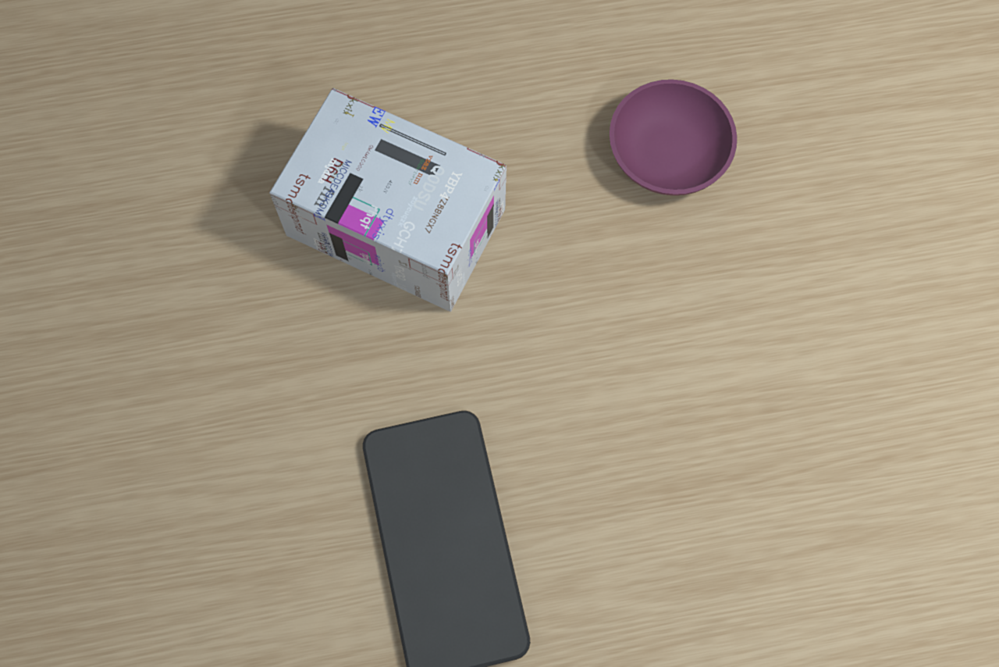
camera to the point at column 128, row 207 distance pls
Tell me briefly. Approximately 31.0 in.
What's the camera's distance to the bowl at column 673, row 137? Tell me briefly. It's roughly 31.6 in from the lens.
how far away is the box at column 390, row 198 from the bowl at column 673, row 137
Tell me briefly. approx 8.0 in
How far away does the box at column 390, row 198 sit from the point where this was shot? Tell me briefly. 28.3 in, roughly.
Give the depth of the phone at column 445, row 543 relative to the camera. Tell me briefly. About 28.0 in from the camera.
